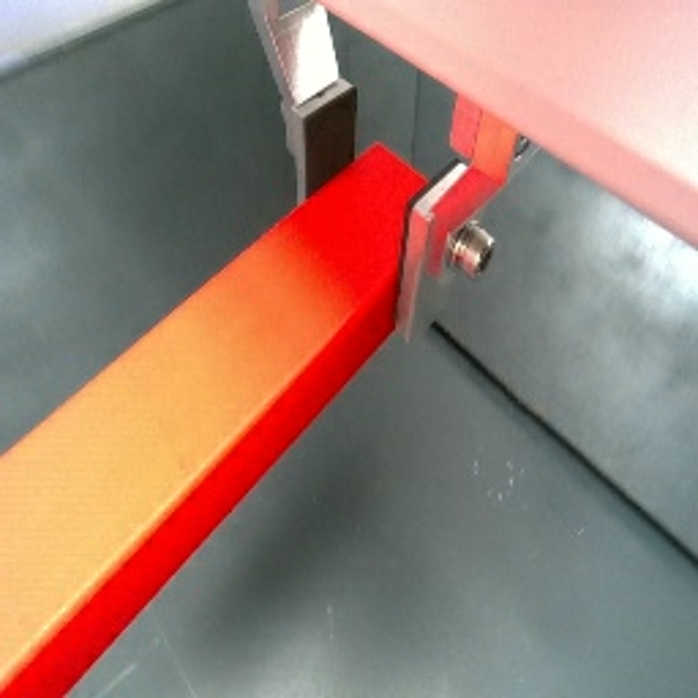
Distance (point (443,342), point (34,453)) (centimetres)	29.1
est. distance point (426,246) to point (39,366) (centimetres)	21.6
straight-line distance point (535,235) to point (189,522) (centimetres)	28.7
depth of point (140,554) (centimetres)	9.3
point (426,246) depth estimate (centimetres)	10.9
